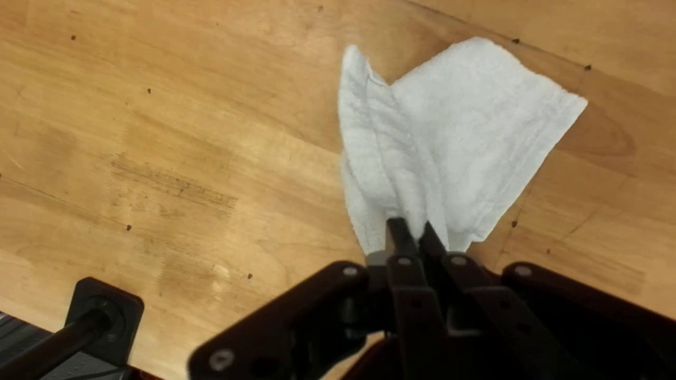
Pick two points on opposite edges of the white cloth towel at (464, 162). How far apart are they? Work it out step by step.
Physical size ≈ 18.8 cm
Edges: (459, 42), (469, 244)
Size in the image = √((469 - 459)² + (244 - 42)²) = 202 px
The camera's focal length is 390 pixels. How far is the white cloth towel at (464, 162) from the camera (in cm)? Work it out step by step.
Depth = focal length · physical size / size in the image = 390 · 18.8 / 202 = 36.3 cm
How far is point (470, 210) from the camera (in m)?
0.37
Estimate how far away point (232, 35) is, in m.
0.37
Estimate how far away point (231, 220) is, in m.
0.40
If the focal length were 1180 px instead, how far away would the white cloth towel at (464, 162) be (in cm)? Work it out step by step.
Depth = focal length · physical size / size in the image = 1180 · 18.8 / 202 = 109.8 cm
